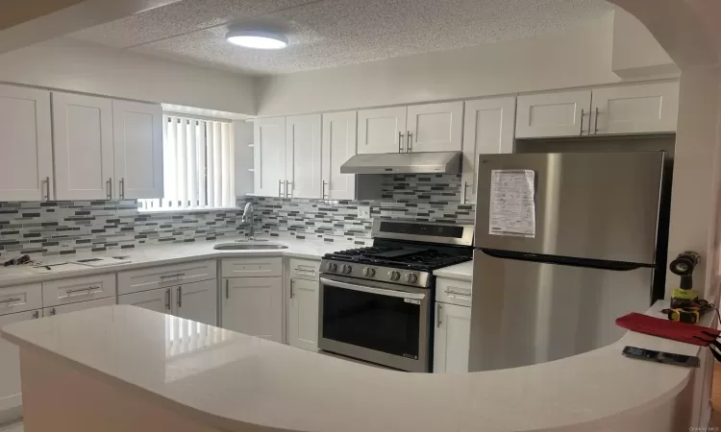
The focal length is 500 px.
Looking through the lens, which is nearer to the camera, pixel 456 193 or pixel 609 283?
pixel 609 283

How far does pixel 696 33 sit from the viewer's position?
1.77m

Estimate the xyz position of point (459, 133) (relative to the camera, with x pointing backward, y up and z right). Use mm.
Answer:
(-3375, 558, 676)

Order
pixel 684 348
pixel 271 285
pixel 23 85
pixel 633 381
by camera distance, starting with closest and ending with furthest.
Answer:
pixel 633 381 → pixel 684 348 → pixel 23 85 → pixel 271 285

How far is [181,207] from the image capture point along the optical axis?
4344mm

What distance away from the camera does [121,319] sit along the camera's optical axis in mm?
1693

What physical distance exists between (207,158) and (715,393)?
14.4 feet

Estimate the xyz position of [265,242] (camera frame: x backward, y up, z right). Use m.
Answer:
(-4.44, -0.24, -0.85)

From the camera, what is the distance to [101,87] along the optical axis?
11.3 feet

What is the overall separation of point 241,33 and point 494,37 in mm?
1547

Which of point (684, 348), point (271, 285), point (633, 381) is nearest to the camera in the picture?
point (633, 381)

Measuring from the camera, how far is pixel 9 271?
9.71ft

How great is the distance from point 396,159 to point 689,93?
186cm

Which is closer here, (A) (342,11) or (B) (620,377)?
(B) (620,377)

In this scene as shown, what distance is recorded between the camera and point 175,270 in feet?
11.8

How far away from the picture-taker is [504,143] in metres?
3.19

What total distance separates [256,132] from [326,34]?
174 centimetres

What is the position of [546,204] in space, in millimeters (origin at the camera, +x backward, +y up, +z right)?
(-2566, 62, 960)

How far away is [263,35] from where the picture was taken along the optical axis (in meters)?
2.97

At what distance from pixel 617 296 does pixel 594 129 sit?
1011 mm

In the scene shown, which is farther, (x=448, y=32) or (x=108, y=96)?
(x=108, y=96)

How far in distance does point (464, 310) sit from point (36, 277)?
2.53 metres

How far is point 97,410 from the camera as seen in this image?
1.41 metres
